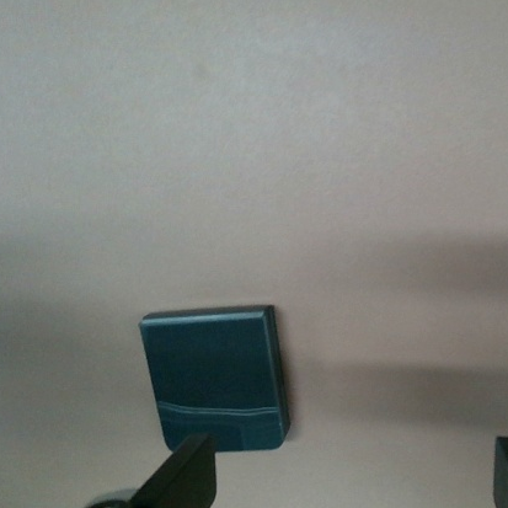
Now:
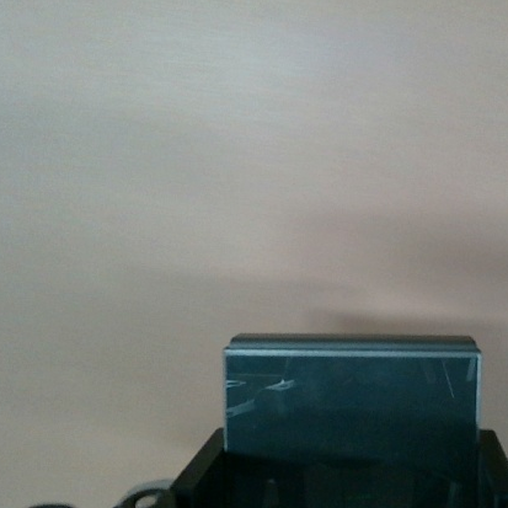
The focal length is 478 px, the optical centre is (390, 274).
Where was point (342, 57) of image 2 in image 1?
out of view
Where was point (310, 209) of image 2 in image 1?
out of view
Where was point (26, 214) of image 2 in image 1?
[301, 107]
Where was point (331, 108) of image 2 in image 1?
out of view
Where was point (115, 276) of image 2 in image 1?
[380, 147]
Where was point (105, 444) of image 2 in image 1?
[379, 307]
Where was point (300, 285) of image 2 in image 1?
out of view
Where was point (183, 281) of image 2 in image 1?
[441, 140]
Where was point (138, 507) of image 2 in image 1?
on the gripper
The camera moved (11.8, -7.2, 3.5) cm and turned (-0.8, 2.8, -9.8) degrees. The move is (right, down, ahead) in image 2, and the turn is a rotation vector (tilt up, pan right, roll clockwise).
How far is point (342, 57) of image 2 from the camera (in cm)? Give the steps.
Same point in image 1: out of view, so can't triangulate
Depth ≈ 18.9 cm
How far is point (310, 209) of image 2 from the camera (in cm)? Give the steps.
Same point in image 1: out of view, so can't triangulate
Depth ≈ 20.2 cm
